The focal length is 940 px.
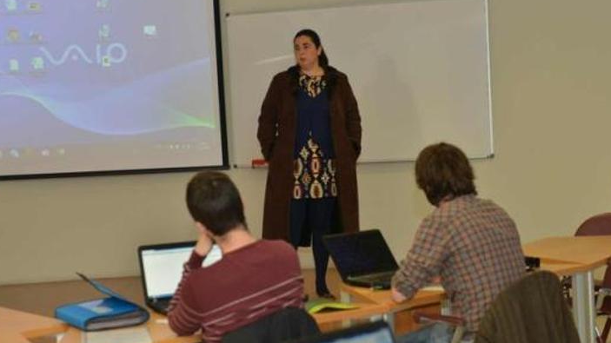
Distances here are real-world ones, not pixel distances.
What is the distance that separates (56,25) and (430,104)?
260 cm

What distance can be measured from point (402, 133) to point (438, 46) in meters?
0.64

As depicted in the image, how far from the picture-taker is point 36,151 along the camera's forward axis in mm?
6398

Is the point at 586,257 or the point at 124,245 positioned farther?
the point at 124,245

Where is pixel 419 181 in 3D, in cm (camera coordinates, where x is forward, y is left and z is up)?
(339, -41, -4)

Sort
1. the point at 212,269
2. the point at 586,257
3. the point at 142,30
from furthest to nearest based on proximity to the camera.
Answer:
the point at 142,30 > the point at 586,257 > the point at 212,269

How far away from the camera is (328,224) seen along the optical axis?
5.45 metres

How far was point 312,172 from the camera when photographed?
542 cm

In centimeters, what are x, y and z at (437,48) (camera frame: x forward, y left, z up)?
(641, -90, 84)

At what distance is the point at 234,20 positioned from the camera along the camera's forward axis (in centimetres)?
639

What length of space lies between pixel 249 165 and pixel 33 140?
1.48m

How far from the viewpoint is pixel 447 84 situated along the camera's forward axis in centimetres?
642

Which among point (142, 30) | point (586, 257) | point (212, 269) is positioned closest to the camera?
point (212, 269)

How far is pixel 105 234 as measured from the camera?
6496 mm

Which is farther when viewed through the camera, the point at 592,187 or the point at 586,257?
the point at 592,187

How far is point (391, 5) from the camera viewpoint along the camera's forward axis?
6.39 metres

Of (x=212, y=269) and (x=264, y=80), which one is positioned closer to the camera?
(x=212, y=269)

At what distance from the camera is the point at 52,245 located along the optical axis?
21.3 ft

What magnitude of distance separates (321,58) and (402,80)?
118 centimetres

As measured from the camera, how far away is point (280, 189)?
17.8ft

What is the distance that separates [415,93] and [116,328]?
377 centimetres

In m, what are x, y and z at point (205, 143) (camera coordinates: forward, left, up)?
(6.46, 0.69, 0.19)

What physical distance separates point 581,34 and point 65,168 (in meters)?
3.67
